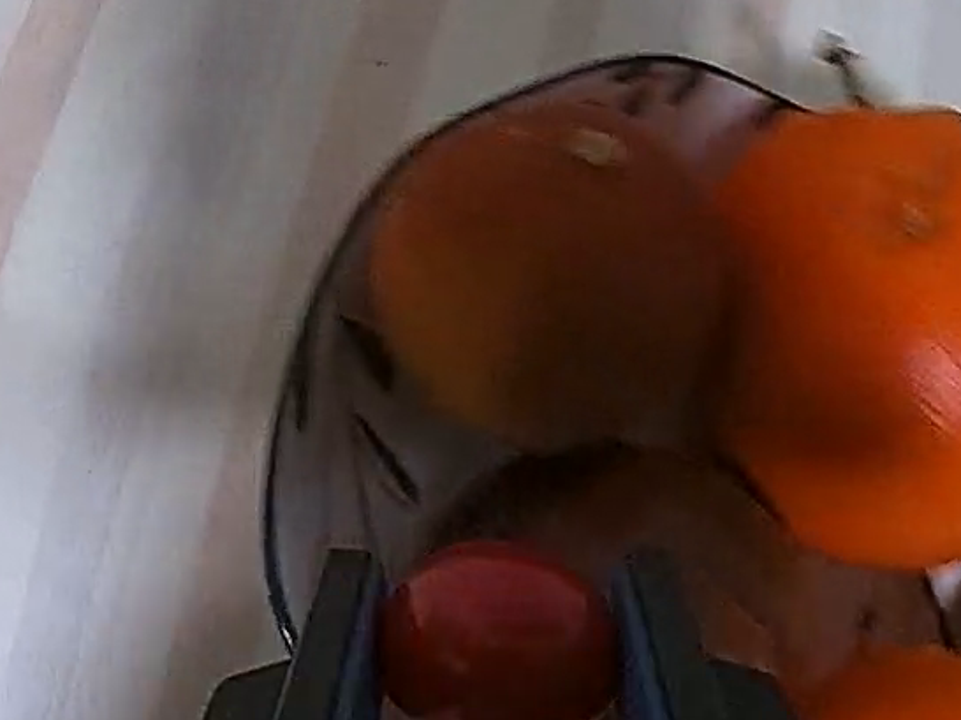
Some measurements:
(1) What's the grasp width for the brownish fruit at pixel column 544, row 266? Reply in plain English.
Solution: Approximately 2.1 inches.
